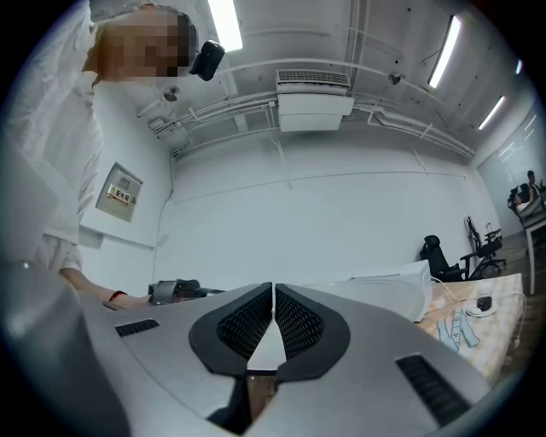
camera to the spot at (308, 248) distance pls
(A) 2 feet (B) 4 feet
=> (B)
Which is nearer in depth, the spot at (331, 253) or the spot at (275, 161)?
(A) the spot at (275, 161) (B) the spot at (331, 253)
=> (B)
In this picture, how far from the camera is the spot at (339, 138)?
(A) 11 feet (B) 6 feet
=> (B)
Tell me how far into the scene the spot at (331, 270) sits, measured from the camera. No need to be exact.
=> 4 feet.
